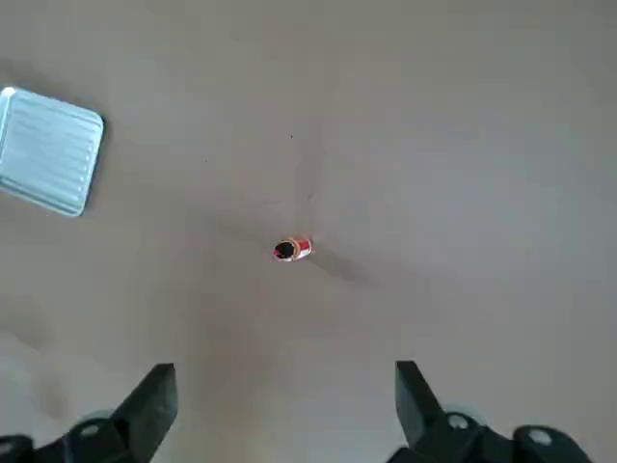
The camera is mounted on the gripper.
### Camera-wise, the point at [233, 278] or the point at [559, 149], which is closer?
the point at [559, 149]

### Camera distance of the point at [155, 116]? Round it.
66 centimeters

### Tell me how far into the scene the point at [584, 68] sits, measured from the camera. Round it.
49 centimeters

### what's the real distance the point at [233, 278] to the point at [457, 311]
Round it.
36 centimeters

